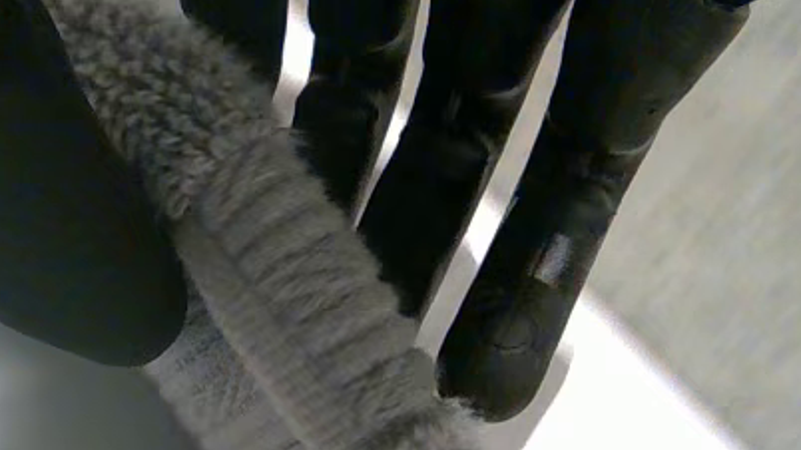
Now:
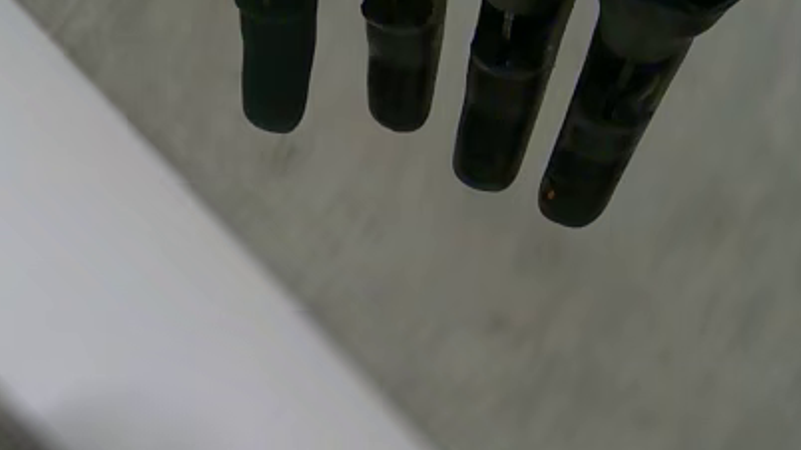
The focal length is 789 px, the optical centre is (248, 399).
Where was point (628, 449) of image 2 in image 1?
out of view
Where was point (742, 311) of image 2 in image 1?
out of view
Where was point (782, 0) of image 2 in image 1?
out of view
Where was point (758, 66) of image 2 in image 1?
out of view
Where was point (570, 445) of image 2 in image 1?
out of view
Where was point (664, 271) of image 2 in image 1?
out of view
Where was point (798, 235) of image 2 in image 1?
out of view
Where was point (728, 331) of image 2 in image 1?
out of view
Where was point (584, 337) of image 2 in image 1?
out of view
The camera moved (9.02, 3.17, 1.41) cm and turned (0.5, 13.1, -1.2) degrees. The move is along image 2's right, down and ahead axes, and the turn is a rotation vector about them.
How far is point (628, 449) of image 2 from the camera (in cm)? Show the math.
In image 1: out of view, so can't triangulate
Estimated depth ≈ 55.9 cm
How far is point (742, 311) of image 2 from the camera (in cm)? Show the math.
In image 1: out of view, so can't triangulate
Estimated depth ≈ 50.6 cm
